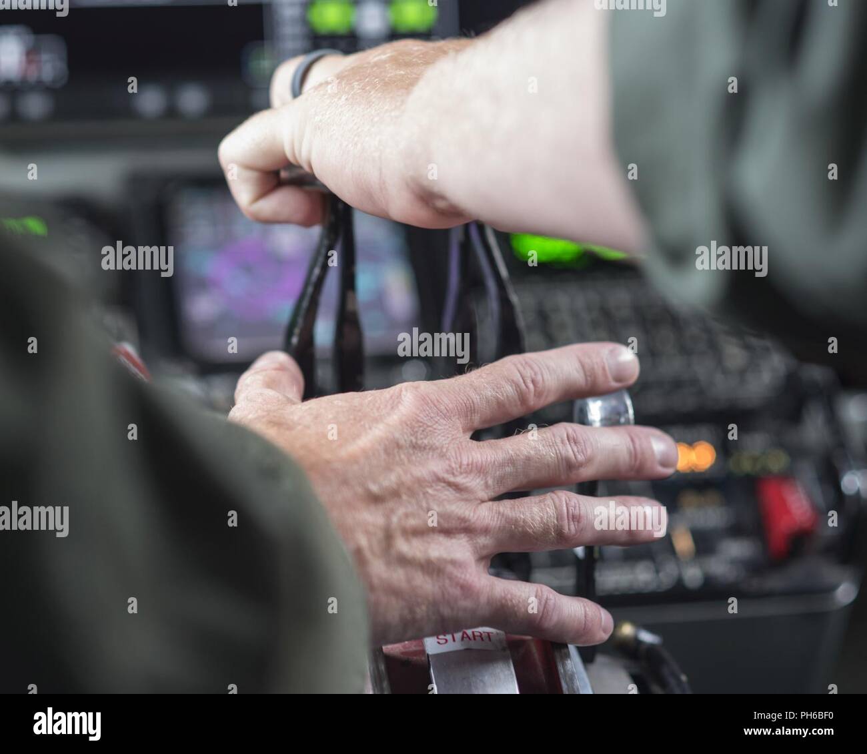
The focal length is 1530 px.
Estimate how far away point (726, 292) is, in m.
0.595
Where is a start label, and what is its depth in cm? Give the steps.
Location: (467, 640)
Edge pixels: (425, 644), (505, 638)
Span in pixels = sqrt((505 - 425)^2 + (644 - 638)^2) = 80 px
Actual span: about 3.8 cm
Depth = focal length * actual span / span in pixels = 1530 * 3.8 / 80 = 72.7 cm
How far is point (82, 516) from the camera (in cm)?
57.7
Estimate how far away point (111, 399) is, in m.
0.583
